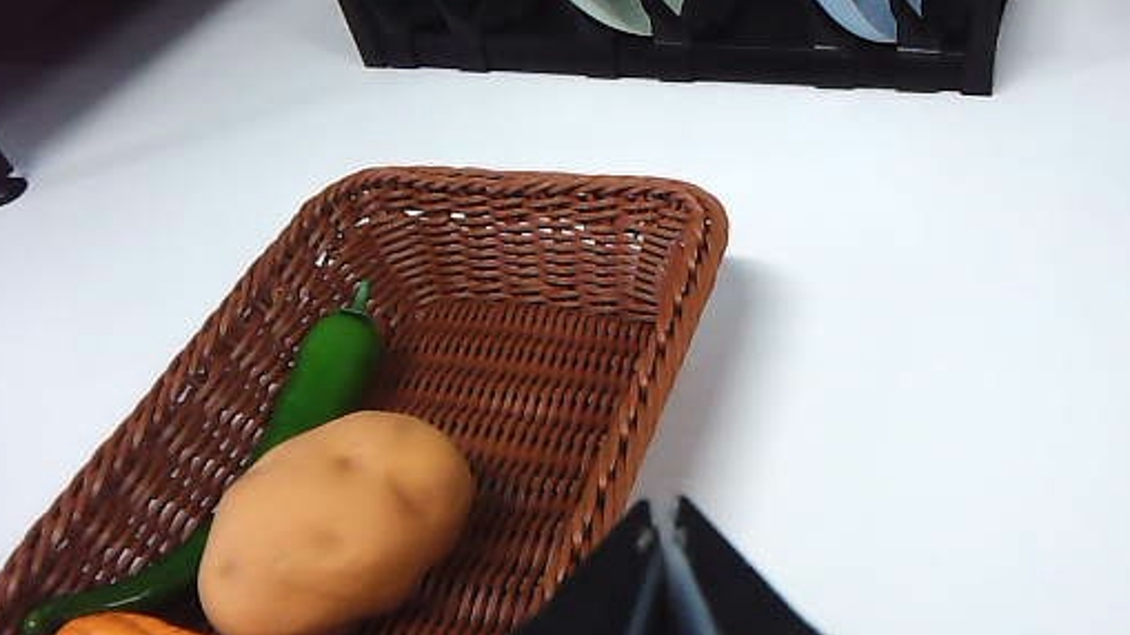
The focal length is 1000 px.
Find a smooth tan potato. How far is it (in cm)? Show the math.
Location: (338, 522)
Opposite edges: (285, 445), (378, 614)
Span in pixels = √((378 − 285)² + (614 − 445)²) = 193 px
Real span ≈ 6.3 cm
Depth = focal length × real span / span in pixels = 1000 × 6.3 / 193 = 32.6 cm
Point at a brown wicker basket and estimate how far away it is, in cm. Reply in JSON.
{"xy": [540, 296], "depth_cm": 45.1}
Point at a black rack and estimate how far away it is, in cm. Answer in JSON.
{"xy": [456, 7], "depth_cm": 65.4}
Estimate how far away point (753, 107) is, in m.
0.570
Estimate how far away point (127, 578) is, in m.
0.340
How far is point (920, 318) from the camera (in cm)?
43.1
